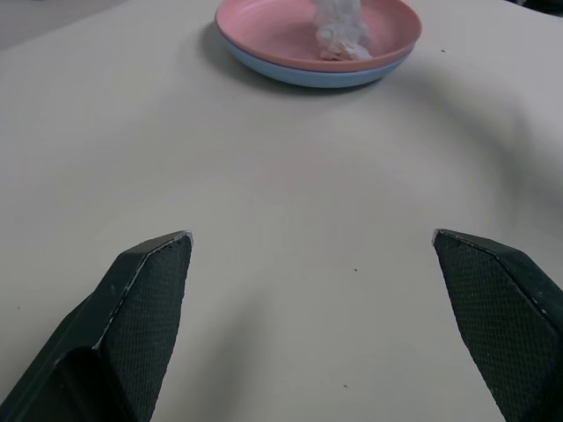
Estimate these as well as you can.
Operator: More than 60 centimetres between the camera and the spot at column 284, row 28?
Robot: nope
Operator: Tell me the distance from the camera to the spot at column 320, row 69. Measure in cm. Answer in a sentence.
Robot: The spot at column 320, row 69 has a depth from the camera of 26.7 centimetres.
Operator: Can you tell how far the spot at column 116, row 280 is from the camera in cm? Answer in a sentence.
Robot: From the lens, the spot at column 116, row 280 is about 6.7 centimetres away.
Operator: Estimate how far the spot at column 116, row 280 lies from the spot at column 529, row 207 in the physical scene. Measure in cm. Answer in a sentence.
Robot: A string stretched from the spot at column 529, row 207 to the spot at column 116, row 280 would measure 25.5 centimetres.
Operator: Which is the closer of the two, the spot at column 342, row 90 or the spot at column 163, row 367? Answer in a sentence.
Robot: Of the spot at column 342, row 90 and the spot at column 163, row 367, the one in front from the camera's view is the spot at column 163, row 367.
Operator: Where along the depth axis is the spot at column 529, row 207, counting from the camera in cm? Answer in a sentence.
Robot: The distance between the lens and the spot at column 529, row 207 is 22.7 centimetres.
